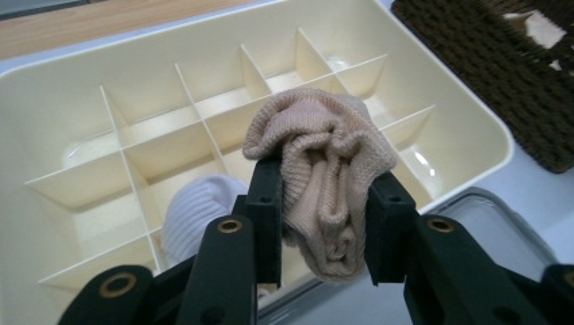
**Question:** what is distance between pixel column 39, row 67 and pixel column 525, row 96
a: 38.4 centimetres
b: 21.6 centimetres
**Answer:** a

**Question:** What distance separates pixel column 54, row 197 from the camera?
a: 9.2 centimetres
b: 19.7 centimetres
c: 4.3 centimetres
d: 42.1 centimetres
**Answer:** b

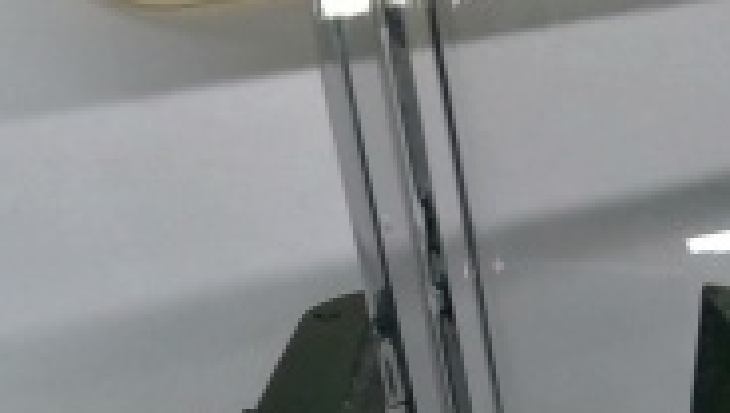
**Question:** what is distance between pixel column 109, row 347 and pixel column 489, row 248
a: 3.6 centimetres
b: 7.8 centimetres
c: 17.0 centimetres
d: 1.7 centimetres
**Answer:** b

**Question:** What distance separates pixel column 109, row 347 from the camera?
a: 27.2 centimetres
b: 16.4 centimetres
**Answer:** b

